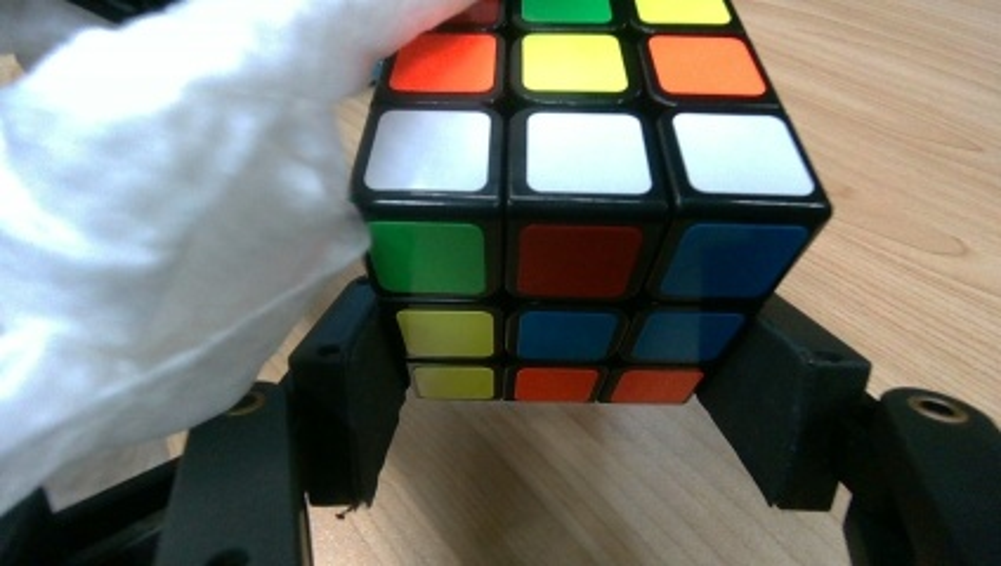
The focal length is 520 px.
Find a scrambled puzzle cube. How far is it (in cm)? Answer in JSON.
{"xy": [577, 201], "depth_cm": 5.7}
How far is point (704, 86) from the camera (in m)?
0.067
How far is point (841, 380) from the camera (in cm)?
6.4
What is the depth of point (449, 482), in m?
0.143
